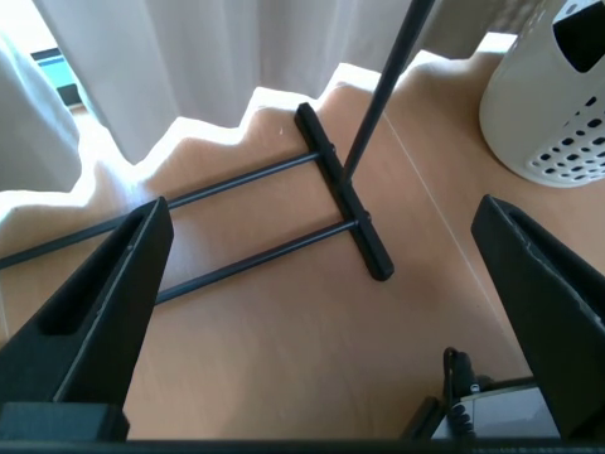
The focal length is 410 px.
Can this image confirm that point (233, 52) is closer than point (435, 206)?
Yes

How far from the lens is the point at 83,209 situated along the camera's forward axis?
0.783 metres

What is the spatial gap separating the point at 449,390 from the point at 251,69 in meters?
0.632

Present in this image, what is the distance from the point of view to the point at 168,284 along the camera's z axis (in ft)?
2.454

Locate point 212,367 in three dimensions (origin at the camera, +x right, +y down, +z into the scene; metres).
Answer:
(-0.156, 0.243, 0.710)

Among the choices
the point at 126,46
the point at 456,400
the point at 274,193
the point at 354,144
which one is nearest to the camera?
the point at 456,400

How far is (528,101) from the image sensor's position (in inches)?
30.52

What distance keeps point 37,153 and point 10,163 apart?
2.24 inches

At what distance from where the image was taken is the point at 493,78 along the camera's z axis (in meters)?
0.891

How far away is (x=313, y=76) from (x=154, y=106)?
0.312m

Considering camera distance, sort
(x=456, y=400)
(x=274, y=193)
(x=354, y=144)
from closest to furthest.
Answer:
(x=456, y=400)
(x=354, y=144)
(x=274, y=193)

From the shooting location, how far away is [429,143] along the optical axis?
92.7cm

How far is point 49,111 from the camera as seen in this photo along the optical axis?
63.7 centimetres

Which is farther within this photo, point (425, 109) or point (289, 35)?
point (425, 109)

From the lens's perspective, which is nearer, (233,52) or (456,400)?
(456,400)

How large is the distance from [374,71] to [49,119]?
66.2 centimetres

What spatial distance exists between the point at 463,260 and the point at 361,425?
374 mm

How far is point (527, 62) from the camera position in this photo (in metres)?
0.750

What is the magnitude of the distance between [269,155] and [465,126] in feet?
1.511

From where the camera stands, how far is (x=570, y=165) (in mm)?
802

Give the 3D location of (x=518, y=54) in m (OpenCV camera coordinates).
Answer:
(0.403, -0.322, 0.774)

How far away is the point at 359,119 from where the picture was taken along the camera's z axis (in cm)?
93.1

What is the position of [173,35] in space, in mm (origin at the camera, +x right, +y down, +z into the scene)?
(-197, -291, 623)
